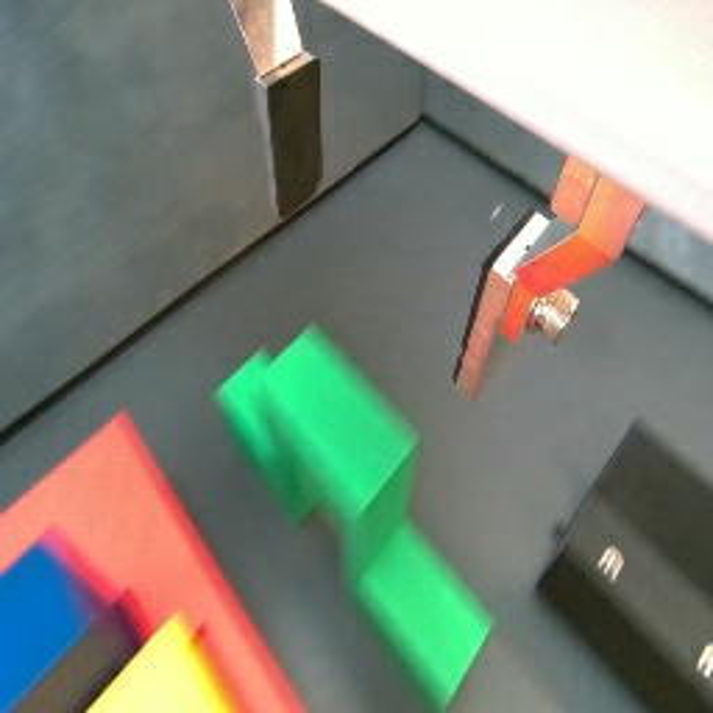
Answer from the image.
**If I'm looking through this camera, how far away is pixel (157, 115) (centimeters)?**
Approx. 31.3 centimeters

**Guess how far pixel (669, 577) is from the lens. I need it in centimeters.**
Approx. 23.0 centimeters

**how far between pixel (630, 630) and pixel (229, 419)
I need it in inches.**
Approx. 8.4 inches

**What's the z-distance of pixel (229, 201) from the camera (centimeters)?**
Approx. 34.3 centimeters

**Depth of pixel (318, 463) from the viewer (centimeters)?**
Approx. 16.3 centimeters

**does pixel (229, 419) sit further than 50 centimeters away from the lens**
No

